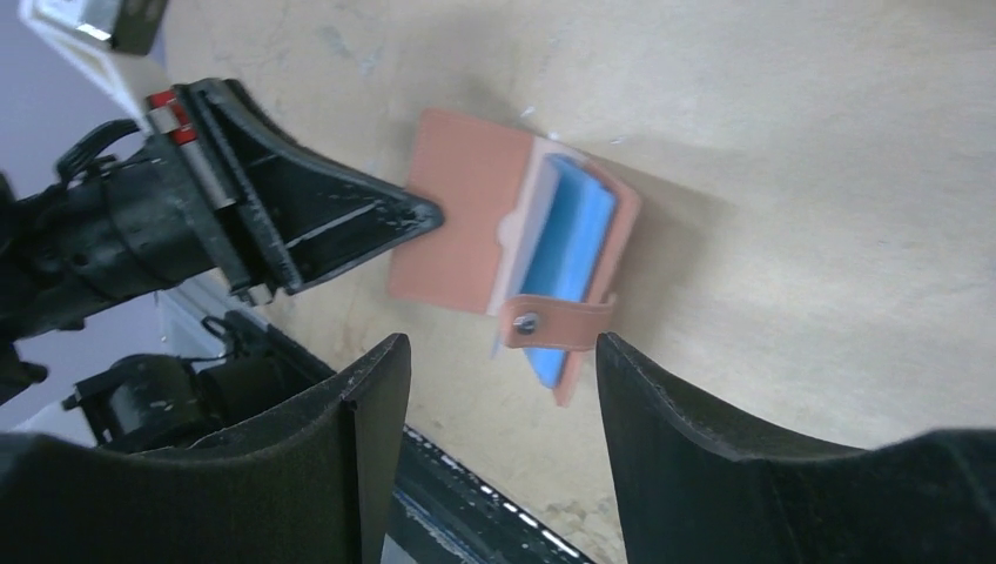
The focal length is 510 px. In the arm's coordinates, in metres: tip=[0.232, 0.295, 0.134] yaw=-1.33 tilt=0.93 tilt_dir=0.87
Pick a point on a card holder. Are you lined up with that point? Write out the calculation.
Card holder: at (482, 173)
Going straight down, the gripper lands at: (662, 284)
Offset right in the picture ~ -0.093 m
Offset up in the picture ~ 0.053 m
Picture right, in the arm's axes = (cos(yaw), sin(yaw)) = (cos(-1.33), sin(-1.33)) = (0.238, -0.971)
Picture up, in the arm's axes = (-sin(yaw), cos(yaw)) = (0.971, 0.238)
Move = offset right * picture right + offset up * picture up = -0.093 * (0.238, -0.971) + 0.053 * (0.971, 0.238) = (0.029, 0.103) m
Target = tip + move = (0.232, 0.295) + (0.029, 0.103) = (0.261, 0.398) m
Length of the move = sqrt(0.029**2 + 0.103**2) = 0.107 m
Lined up (within 0.02 m)? 0.107 >= 0.02, so no
